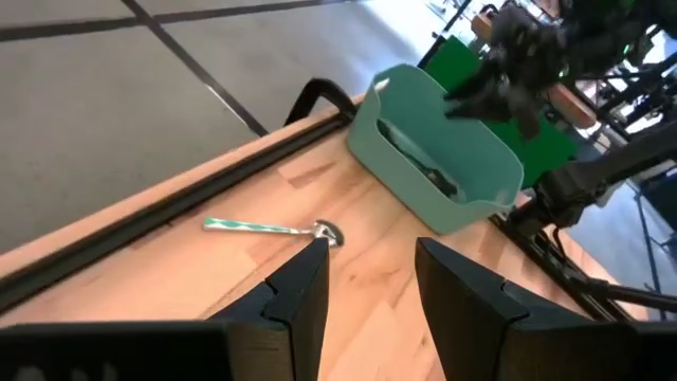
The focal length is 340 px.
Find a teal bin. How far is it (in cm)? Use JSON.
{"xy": [455, 146], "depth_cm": 62.6}
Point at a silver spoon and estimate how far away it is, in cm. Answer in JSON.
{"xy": [323, 229], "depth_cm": 45.2}
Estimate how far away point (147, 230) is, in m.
0.338
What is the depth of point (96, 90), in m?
1.397
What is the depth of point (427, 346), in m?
0.425
